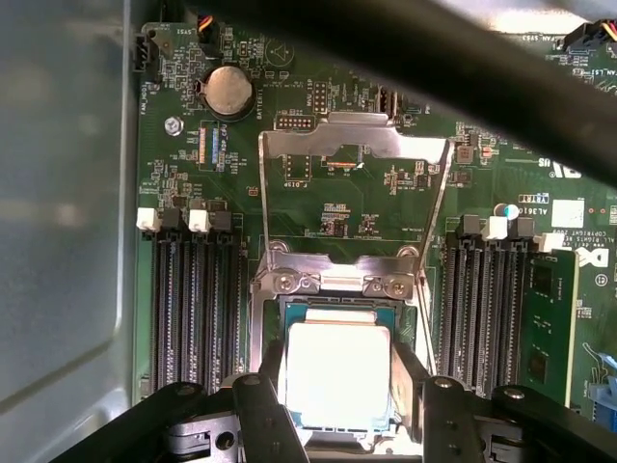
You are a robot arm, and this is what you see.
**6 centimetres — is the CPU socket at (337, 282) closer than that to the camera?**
no

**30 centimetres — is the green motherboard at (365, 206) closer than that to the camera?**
yes

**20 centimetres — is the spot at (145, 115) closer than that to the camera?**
yes

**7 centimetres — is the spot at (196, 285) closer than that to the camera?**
no

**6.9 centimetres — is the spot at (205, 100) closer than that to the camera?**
no

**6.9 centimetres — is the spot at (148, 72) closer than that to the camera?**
no

